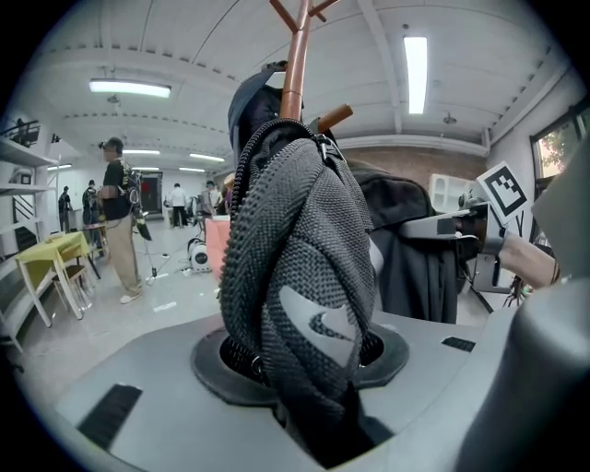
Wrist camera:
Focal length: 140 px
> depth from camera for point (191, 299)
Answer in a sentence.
The camera is separated from point (191, 299) by 1.28 m.
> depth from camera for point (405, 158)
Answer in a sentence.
The camera is separated from point (405, 158) by 2.22 m.
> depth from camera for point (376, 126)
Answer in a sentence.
The camera is separated from point (376, 126) by 2.22 m.
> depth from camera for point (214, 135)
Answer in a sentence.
The camera is separated from point (214, 135) by 2.96 m.
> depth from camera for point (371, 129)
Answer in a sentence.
The camera is separated from point (371, 129) by 2.36 m.
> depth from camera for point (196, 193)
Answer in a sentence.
The camera is separated from point (196, 193) by 4.18 m.
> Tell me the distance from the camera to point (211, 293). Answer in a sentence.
The distance from the camera to point (211, 293) comes out to 1.44 m.
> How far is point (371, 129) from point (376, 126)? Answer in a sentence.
The straight-line distance between point (371, 129) and point (376, 126) is 0.15 m.
